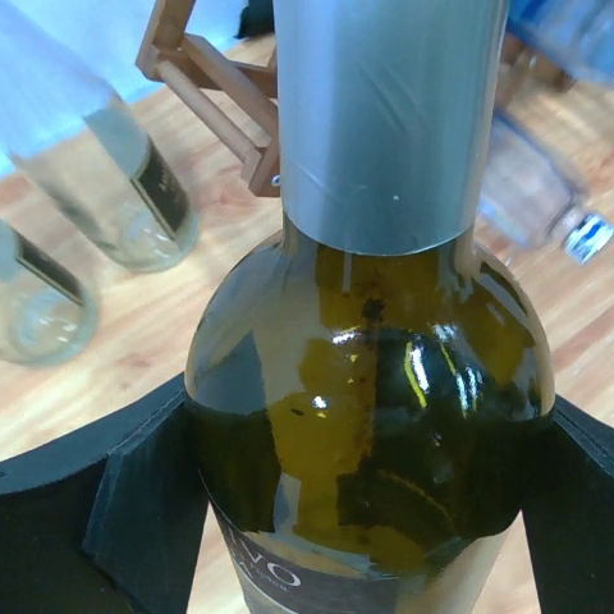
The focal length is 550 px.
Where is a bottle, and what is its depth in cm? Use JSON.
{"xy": [81, 147], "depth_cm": 33.6}
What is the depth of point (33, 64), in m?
0.295
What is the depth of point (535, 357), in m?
0.106
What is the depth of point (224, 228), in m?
0.479
